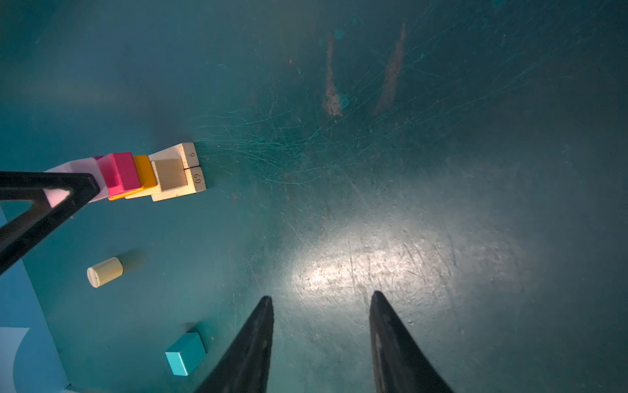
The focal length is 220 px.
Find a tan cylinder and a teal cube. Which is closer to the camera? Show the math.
Tan cylinder: pixel (103, 272), depth ≈ 32.0 cm
Teal cube: pixel (186, 352), depth ≈ 27.7 cm
Compare the depths: 27.7 < 32.0
Closer to the camera: teal cube
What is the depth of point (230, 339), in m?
0.274
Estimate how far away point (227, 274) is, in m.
0.257
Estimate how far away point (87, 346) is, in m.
0.442
